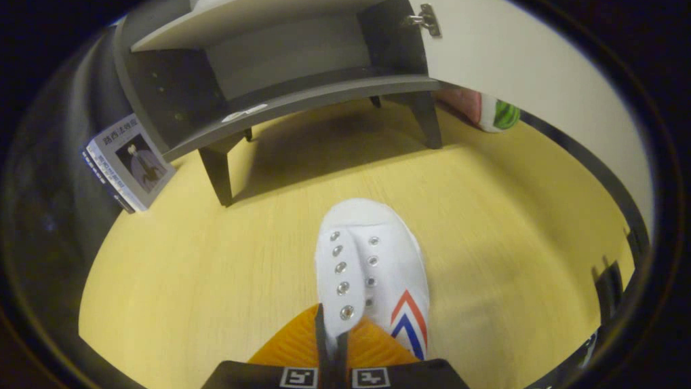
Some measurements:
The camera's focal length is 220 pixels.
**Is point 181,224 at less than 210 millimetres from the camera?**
No.

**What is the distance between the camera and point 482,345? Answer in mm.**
110 millimetres.

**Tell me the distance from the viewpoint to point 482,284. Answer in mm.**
156 millimetres.

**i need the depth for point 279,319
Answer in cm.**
16.6 centimetres.

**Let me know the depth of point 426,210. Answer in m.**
0.235 metres.

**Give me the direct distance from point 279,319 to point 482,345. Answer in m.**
0.183 metres.

